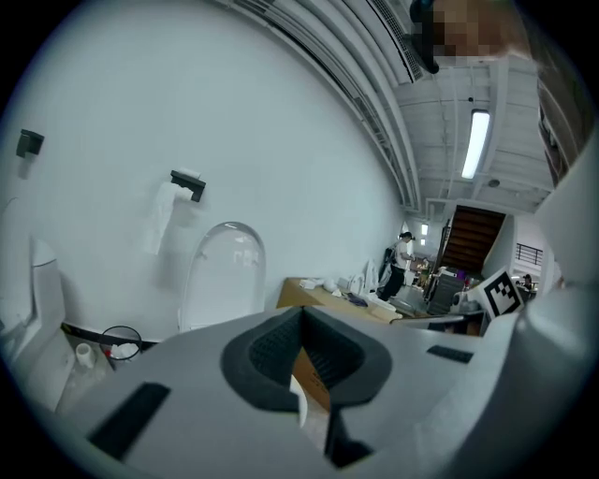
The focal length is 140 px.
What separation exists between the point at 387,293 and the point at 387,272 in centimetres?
45.5

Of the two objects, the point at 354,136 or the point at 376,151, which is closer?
the point at 354,136

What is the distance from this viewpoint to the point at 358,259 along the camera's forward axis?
1.926 metres

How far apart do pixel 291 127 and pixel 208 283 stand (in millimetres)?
1111

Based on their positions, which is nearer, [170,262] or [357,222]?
[170,262]

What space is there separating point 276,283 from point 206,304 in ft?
1.965

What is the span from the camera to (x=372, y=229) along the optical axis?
6.691 ft

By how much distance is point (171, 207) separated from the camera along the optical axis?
1.543ft

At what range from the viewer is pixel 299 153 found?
970 mm

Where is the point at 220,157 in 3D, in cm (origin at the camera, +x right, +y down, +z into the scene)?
(-43.3, -44.5, 65.1)

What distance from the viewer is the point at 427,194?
2.520 metres

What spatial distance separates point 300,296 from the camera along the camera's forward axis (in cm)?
93.3

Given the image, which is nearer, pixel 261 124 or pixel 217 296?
pixel 217 296

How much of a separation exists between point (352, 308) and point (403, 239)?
2.602 meters

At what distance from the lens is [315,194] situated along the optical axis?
114.8cm

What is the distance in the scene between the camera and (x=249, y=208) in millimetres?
823

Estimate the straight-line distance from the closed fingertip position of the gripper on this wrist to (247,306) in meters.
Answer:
0.678

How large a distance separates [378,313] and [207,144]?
59.26 inches

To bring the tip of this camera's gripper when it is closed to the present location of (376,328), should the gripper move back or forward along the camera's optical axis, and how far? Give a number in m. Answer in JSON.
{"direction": "back", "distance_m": 0.046}

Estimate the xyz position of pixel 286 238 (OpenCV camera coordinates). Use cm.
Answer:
(-9.6, -0.6, 104.7)

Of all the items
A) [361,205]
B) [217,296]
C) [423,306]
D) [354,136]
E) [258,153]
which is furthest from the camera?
[423,306]

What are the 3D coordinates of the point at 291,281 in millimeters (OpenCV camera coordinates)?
(-63, 326, 1060)

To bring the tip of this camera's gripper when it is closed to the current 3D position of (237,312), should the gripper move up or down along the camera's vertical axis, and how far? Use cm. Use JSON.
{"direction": "down", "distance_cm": 30.8}

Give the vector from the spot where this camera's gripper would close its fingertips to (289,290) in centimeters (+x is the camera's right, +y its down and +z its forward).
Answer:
(-8.4, 33.8, 92.1)

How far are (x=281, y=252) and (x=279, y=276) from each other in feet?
0.650

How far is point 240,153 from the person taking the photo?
711mm

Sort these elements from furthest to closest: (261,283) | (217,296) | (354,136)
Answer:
1. (354,136)
2. (261,283)
3. (217,296)
